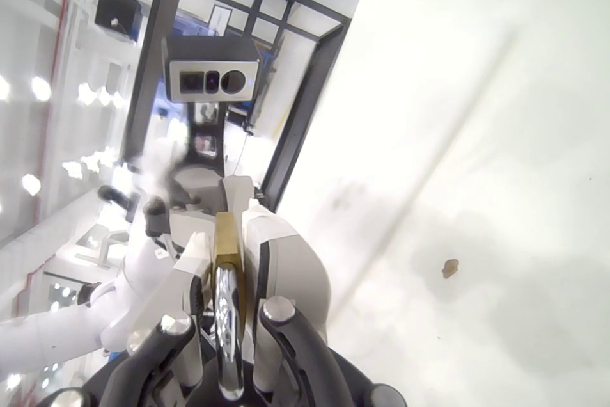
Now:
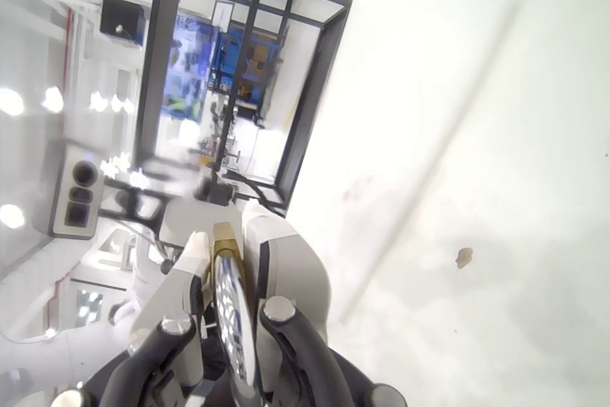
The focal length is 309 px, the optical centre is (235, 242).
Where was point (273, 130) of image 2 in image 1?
[262, 138]
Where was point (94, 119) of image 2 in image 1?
[81, 111]
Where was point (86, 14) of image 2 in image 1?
[82, 4]
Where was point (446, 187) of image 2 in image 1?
[436, 202]
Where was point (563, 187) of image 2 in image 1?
[547, 208]
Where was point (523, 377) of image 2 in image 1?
[503, 384]
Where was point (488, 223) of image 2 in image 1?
[474, 237]
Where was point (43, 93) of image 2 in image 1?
[30, 80]
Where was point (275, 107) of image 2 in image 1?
[266, 115]
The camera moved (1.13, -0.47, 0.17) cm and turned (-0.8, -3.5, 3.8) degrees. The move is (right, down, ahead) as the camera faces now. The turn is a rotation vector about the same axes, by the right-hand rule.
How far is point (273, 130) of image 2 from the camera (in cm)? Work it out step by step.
In image 1: (262, 138)
Lens distortion: small
Corrected for the turn = (262, 138) rotated by (0.8, 3.5, -3.8) degrees = (274, 130)
Shift in x = 274 - 273 = 1 px, too small to triangulate
Estimated depth ≈ 424.0 cm
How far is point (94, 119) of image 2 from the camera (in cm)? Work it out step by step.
In image 1: (81, 111)
Lens distortion: small
Corrected for the turn = (81, 111) rotated by (0.8, 3.5, -3.8) degrees = (95, 119)
Shift in x = 95 - 94 = 1 px, too small to triangulate
Estimated depth ≈ 506.6 cm
